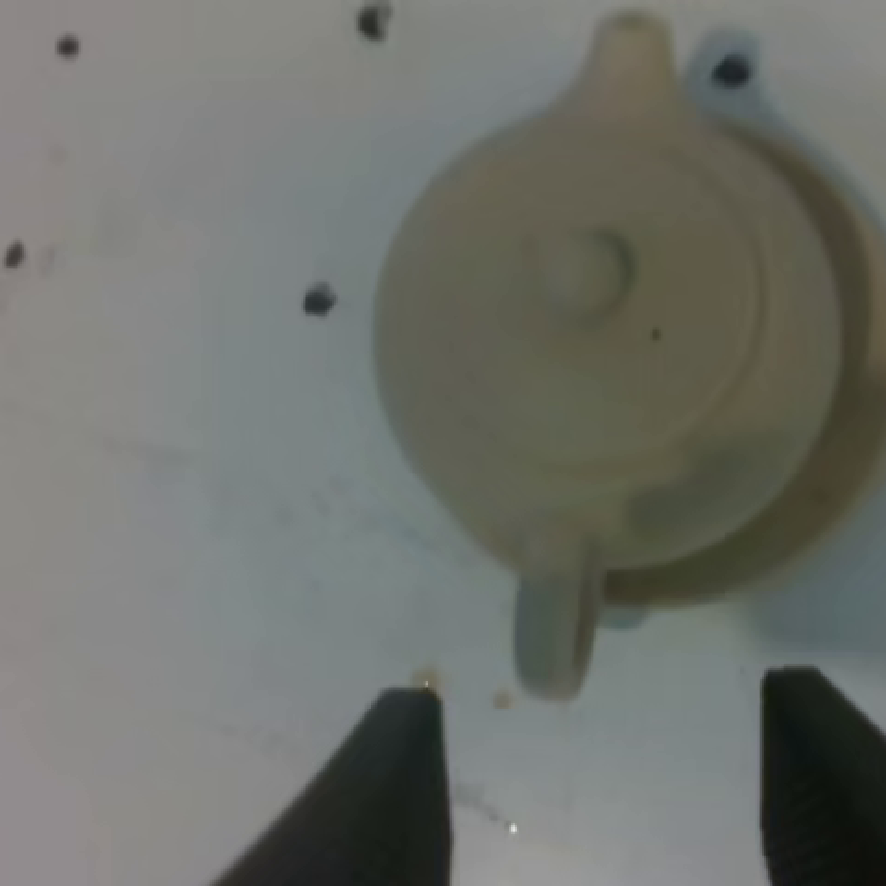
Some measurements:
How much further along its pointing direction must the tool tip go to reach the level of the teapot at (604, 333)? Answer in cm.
About 8 cm, forward only.
